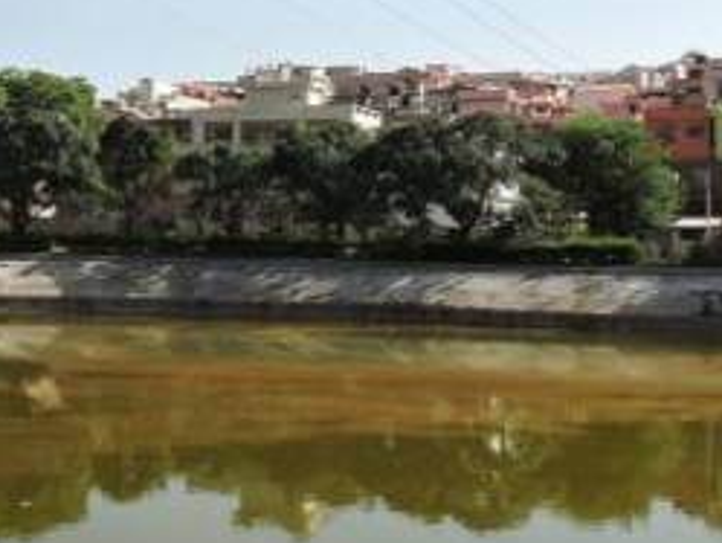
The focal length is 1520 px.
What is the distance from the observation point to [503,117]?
50361 mm

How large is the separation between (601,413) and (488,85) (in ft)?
180

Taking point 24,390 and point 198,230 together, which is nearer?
point 24,390

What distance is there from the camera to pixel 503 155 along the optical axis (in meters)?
49.4

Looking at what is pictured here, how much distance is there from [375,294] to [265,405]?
21.6 meters

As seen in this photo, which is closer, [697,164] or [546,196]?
[546,196]

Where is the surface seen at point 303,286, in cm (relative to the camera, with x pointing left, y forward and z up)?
(185, 4799, -45)

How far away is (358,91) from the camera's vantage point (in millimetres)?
76060

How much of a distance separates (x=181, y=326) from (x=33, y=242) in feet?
41.8

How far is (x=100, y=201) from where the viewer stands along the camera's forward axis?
55.6 m

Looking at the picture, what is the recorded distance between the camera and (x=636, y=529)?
16077mm

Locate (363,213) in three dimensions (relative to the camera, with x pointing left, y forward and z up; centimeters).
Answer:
(-5, 4962, 189)

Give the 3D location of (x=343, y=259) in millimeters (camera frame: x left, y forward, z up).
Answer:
(602, 49298, 383)

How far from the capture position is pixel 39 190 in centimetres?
5382

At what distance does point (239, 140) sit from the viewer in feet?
211

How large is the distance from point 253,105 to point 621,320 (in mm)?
25951

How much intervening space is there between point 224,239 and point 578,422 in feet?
94.8

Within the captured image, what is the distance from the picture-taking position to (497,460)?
2031 cm

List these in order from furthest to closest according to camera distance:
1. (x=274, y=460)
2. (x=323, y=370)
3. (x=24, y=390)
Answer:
(x=323, y=370), (x=24, y=390), (x=274, y=460)

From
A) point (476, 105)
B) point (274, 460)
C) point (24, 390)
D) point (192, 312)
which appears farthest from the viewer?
point (476, 105)

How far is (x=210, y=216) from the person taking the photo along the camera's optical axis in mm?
55069

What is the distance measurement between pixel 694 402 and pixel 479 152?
73.3 ft

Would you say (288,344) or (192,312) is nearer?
(288,344)
